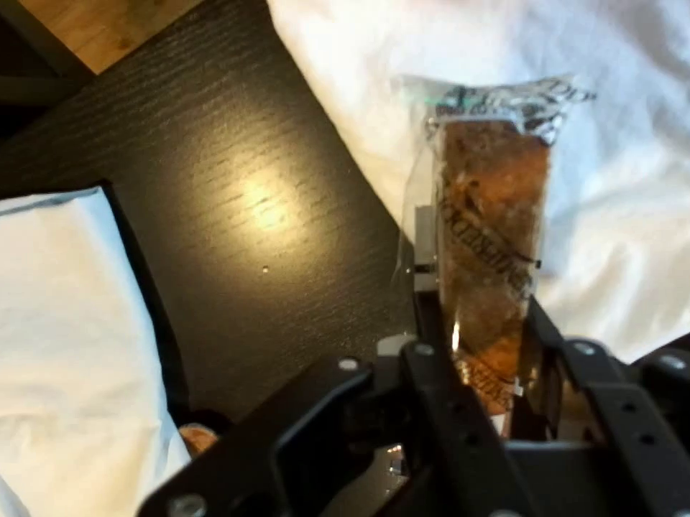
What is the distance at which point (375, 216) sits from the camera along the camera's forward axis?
296mm

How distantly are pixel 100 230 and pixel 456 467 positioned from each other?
280mm

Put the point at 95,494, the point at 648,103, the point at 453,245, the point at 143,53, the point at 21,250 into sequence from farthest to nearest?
the point at 95,494, the point at 21,250, the point at 143,53, the point at 648,103, the point at 453,245

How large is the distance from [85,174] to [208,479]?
0.888 feet

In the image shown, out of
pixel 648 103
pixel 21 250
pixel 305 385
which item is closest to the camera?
pixel 305 385

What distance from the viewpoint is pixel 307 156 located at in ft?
0.946

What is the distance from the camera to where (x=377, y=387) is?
0.395 ft

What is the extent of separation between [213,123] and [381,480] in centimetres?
26.1

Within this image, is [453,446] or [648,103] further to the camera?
[648,103]

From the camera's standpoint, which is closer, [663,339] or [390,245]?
[663,339]

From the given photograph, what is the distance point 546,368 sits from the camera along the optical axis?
13.5cm

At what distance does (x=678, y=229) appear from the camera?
0.245 metres

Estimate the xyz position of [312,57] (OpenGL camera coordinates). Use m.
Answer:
(-0.014, 0.090, -0.238)

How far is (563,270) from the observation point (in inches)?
10.19

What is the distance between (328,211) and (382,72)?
0.086 m

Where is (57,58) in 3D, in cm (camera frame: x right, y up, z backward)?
(-32.8, 23.0, -63.1)

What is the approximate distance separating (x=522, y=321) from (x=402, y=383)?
0.046 meters

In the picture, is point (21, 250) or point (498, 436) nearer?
point (498, 436)

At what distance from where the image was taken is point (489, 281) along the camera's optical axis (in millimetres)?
139

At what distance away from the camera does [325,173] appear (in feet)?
0.953

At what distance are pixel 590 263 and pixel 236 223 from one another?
0.194 m

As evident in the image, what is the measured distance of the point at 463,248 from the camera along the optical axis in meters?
0.135

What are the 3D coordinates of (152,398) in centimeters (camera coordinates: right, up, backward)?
(-12.0, -8.8, -34.0)
